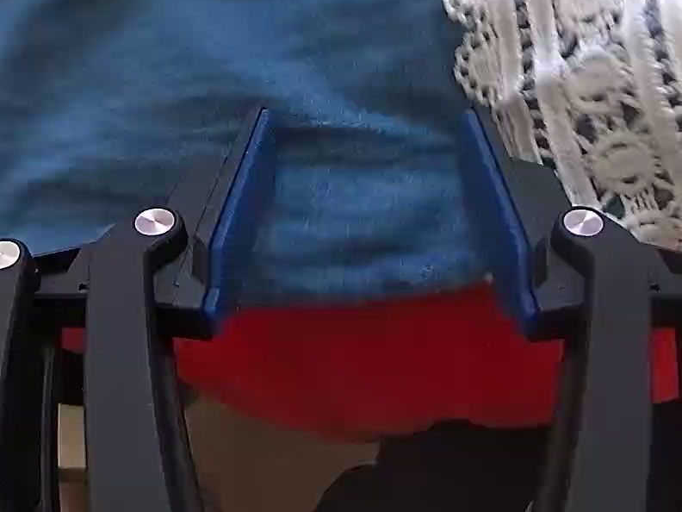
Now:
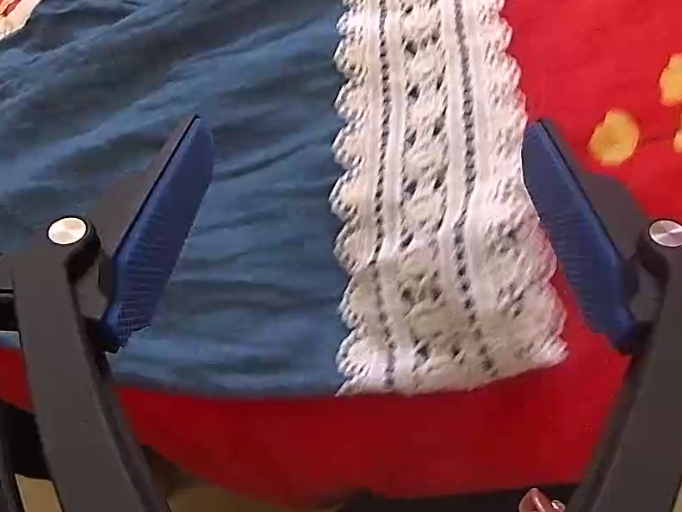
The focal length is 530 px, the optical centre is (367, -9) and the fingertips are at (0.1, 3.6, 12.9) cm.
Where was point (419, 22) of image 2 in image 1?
out of view
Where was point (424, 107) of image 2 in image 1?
out of view
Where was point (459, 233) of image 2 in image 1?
[653, 23]
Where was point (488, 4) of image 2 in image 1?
out of view
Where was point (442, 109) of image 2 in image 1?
out of view
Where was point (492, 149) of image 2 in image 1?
out of view
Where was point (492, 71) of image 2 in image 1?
out of view
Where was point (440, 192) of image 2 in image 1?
out of view
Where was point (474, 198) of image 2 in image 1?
out of view
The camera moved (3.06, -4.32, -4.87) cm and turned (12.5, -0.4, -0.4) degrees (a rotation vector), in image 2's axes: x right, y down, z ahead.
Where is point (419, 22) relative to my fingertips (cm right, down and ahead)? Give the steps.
In image 1: out of view, so can't triangulate
Depth ≈ 20.8 cm
Right of the camera = (x − centre x) × depth ÷ focal length = (419 − 367) × 20.8 ÷ 530 = 2.0 cm
Down from the camera = (y − centre y) × depth ÷ focal length = (22 − (-9)) × 20.8 ÷ 530 = 1.2 cm
From the fingertips = (right, down, depth) − fingertips = (2.0, 1.2, 20.8) − (0.1, 3.6, 12.9) = (1.9, -2.4, 7.9) cm
Between the fingers? no
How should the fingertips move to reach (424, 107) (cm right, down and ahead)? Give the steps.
In image 1: out of view, so can't triangulate
Depth ≈ 18.4 cm
Right of the camera = (x − centre x) × depth ÷ focal length = (424 − 367) × 18.4 ÷ 530 = 2.0 cm
Down from the camera = (y − centre y) × depth ÷ focal length = (107 − (-9)) × 18.4 ÷ 530 = 4.0 cm
From the fingertips = (right, down, depth) − fingertips = (2.0, 4.0, 18.4) − (0.1, 3.6, 12.9) = (1.9, 0.4, 5.5) cm
Between the fingers? no
